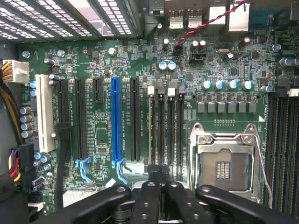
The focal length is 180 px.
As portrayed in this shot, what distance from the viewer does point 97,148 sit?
21.1 centimetres

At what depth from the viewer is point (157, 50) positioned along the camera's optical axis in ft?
0.642

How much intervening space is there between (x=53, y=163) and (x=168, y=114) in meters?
0.148

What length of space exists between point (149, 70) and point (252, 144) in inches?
5.23

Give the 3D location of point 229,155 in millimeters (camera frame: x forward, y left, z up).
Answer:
(195, -87, -44)

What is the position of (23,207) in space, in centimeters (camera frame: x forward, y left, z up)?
(19.3, 13.3, -9.9)

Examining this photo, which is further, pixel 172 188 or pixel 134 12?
pixel 134 12

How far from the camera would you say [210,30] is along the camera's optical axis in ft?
0.582

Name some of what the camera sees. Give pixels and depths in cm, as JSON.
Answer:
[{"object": "ram", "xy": [152, 128], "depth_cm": 20.1}, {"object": "motherboard", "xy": [224, 75], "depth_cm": 19.1}, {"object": "empty processor socket", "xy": [226, 161], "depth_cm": 19.7}]

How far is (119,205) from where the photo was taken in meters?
0.094

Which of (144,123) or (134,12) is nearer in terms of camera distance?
(134,12)

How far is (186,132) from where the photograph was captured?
0.654ft

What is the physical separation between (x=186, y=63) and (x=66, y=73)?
0.437 ft

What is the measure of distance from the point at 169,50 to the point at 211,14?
5.2 cm

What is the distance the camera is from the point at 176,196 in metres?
0.094

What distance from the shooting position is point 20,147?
0.651 ft

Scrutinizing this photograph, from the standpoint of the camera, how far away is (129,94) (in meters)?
0.193

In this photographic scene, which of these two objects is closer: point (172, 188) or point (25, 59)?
point (172, 188)
